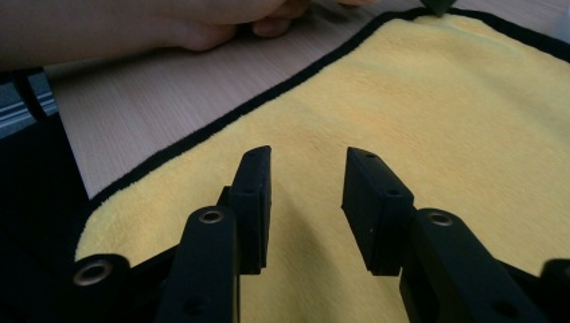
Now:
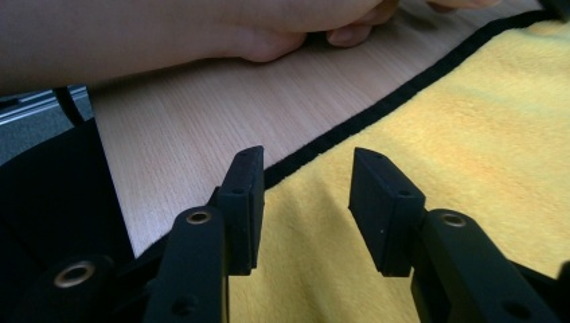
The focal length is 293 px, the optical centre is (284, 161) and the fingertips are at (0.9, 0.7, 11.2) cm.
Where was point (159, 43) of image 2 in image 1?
[107, 34]
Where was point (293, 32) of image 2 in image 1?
[219, 24]
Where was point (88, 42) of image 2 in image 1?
[43, 32]
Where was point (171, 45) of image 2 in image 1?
[118, 35]
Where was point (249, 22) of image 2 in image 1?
[181, 15]
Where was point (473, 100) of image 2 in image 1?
[366, 71]
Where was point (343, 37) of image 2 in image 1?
[265, 28]
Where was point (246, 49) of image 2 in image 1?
[182, 38]
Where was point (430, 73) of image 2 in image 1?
[336, 53]
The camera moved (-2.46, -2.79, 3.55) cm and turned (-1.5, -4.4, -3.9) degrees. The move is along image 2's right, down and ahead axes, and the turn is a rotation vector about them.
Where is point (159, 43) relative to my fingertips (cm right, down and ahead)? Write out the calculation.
In image 1: (107, 34)
Lens distortion: small
With the camera's turn undone = (107, 34) rotated by (1.5, 4.4, 3.9) degrees = (143, 19)
Parallax in y = 19 - 43 = -24 px
Pixels from centre = 19 - 161 = -142 px
Depth = (focal length * move down - pixels from centre * move ahead) / parallax = (293 * (-2.79) - (-142) * 3.55) / (-24) = (-817.47 - (-504.1)) / (-24) = -313.37 / (-24) = 13.1 cm
Right of the camera = (x - centre x) * depth / focal length = (159 - 284) * 13.1 / 293 = -5.6 cm
Down from the camera = (y - centre y) * depth / focal length = (43 - 161) * 13.1 / 293 = -5.3 cm
From the fingertips = (right, down, depth) - fingertips = (-5.6, -5.3, 13.1) - (0.9, 0.7, 11.2) = (-6.5, -6.0, 1.9) cm
Would the fingertips close on that exact spot? no
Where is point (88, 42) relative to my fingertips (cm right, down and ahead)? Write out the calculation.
In image 1: (43, 32)
Lens distortion: small
With the camera's turn undone = (43, 32) rotated by (1.5, 4.4, 3.9) degrees = (85, 16)
Parallax in y = 16 - 42 = -26 px
Pixels from centre = 16 - 161 = -145 px
Depth = (focal length * move down - pixels from centre * move ahead) / parallax = (293 * (-2.79) - (-145) * 3.55) / (-26) = (-817.47 - (-514.75)) / (-26) = -302.72 / (-26) = 11.6 cm
Right of the camera ≈ -7.9 cm
Down from the camera ≈ -4.8 cm
From the fingertips = (right, down, depth) - fingertips = (-7.9, -4.8, 11.6) - (0.9, 0.7, 11.2) = (-8.8, -5.5, 0.4) cm
Would the fingertips close on that exact spot? no
